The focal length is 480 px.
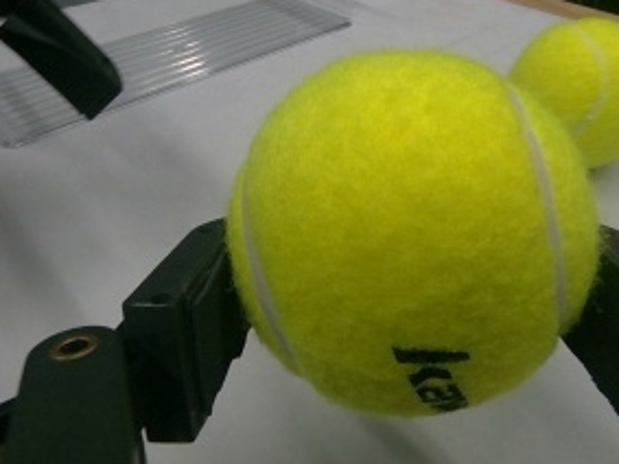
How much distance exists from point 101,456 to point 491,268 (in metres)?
0.043

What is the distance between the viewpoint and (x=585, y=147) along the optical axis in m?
0.187

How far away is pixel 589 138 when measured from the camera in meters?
0.184

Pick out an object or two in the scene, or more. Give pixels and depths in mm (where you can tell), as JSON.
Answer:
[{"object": "clear ribbed plastic tray", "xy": [162, 55]}, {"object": "ball", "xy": [414, 224], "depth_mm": 49}]

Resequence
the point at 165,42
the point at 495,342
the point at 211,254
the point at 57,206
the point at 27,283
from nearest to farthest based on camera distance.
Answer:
the point at 495,342 < the point at 211,254 < the point at 27,283 < the point at 57,206 < the point at 165,42

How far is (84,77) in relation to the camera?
0.184 m

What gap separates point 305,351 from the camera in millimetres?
59

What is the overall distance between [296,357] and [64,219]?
0.605ft

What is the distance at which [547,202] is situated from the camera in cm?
5.2

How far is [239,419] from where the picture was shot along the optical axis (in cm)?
14.3

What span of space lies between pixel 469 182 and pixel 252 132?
22.0 cm

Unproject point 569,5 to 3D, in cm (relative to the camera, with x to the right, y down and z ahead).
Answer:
(23.9, -20.8, 41.2)

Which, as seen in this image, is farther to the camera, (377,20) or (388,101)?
(377,20)

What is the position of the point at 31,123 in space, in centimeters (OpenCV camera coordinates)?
(-15.0, -5.9, 27.6)

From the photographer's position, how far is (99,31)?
0.349 metres

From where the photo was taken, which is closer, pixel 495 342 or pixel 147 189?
pixel 495 342

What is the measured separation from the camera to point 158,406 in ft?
0.227
